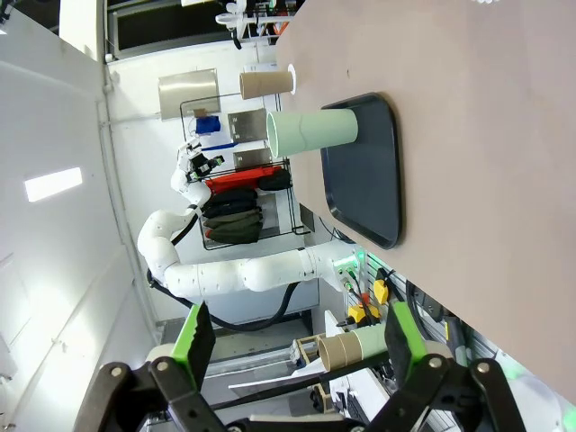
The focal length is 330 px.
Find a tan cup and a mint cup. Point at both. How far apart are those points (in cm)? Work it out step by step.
Tan cup: pixel (256, 85), depth ≈ 89.6 cm
Mint cup: pixel (294, 132), depth ≈ 54.3 cm
Difference in the image plane ≈ 27.9 cm
Depth difference = 89.6 - 54.3 = 35.3 cm
Straight-line distance = √(difference in the image plane² + depth difference²) = √(27.9² + 35.3²) = 45.0 cm
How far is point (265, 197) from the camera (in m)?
4.517
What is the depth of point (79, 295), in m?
2.450
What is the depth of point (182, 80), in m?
3.820
